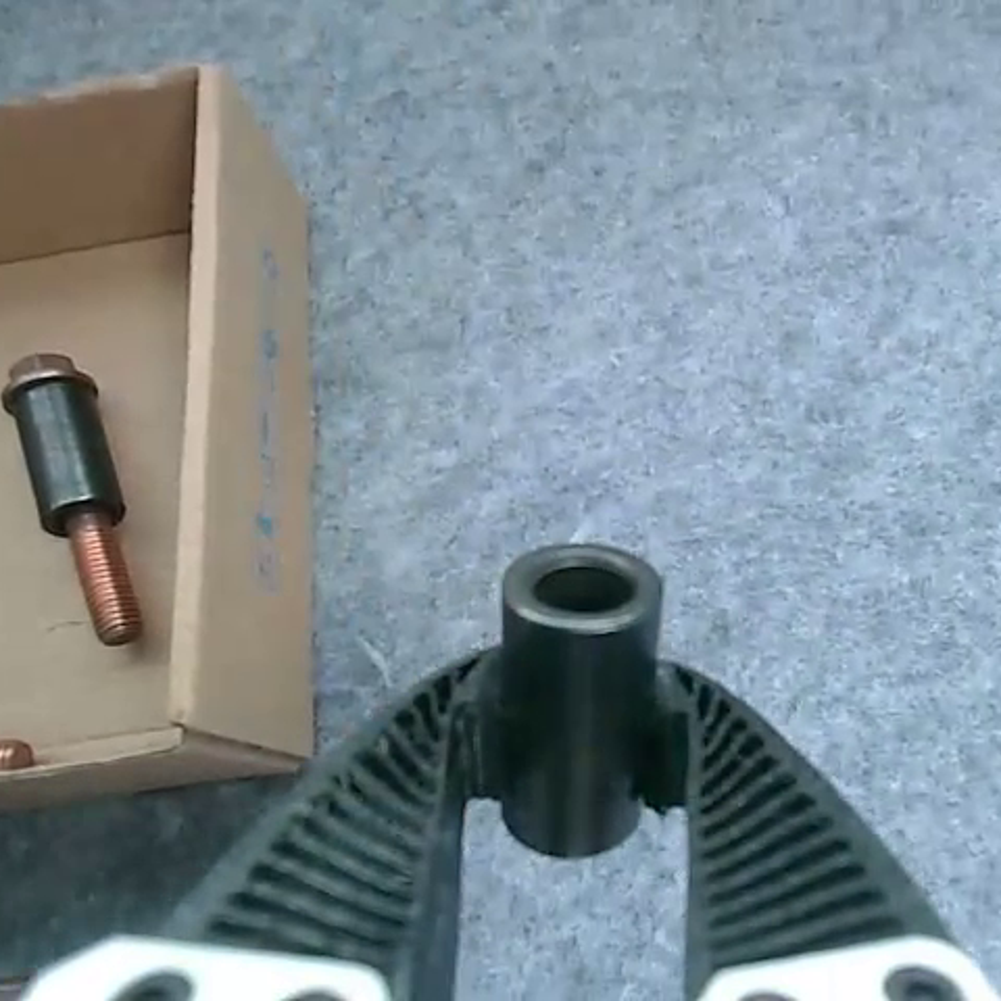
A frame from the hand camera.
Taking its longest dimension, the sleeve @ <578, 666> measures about 39 mm.
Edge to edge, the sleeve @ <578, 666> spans 21 mm.
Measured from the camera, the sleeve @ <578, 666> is 106 mm away.
